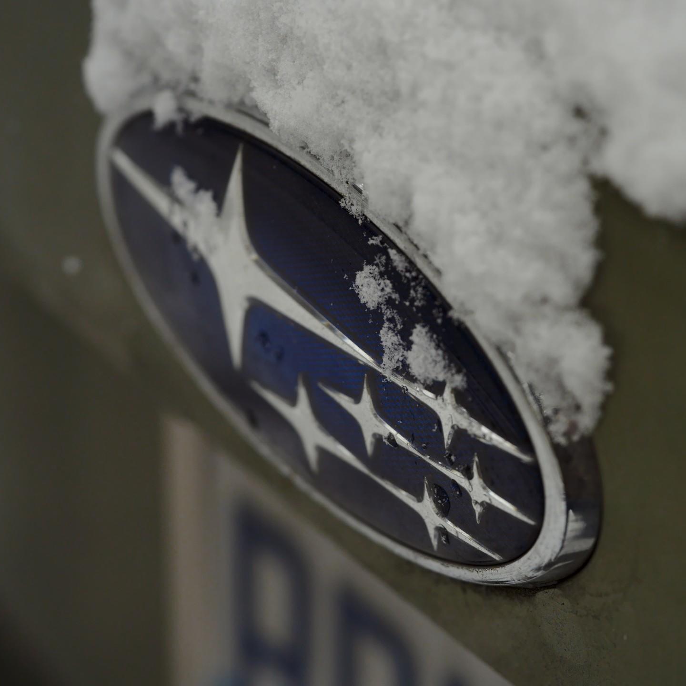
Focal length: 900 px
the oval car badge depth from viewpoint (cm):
14.4
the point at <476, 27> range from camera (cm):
11.0
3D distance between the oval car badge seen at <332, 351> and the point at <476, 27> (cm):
5.7
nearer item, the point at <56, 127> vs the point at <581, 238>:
point at <581, 238>
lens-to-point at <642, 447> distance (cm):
11.5
